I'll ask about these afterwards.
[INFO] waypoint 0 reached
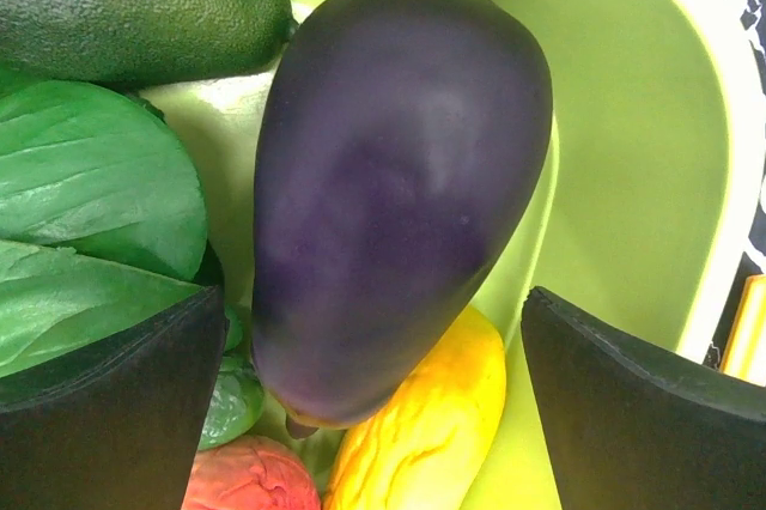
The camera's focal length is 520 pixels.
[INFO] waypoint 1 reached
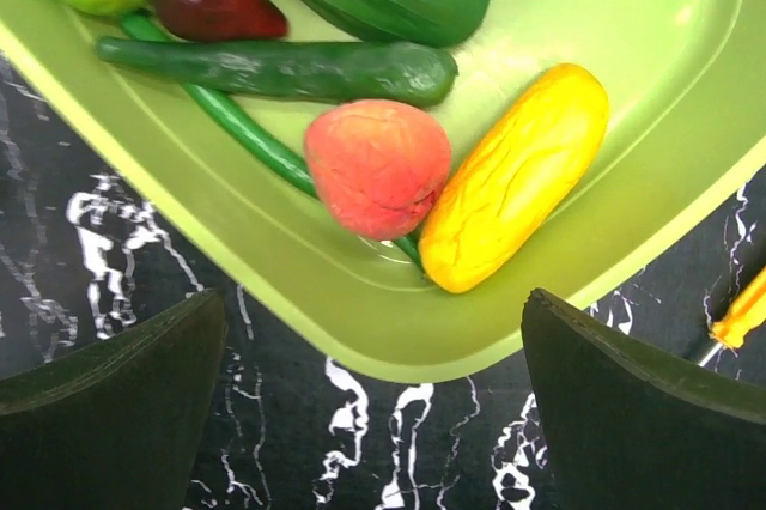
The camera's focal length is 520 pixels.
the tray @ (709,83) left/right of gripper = right
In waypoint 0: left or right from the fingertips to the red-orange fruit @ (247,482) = left
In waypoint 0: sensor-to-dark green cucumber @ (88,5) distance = 0.115 m
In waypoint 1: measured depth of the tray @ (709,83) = 0.241 m
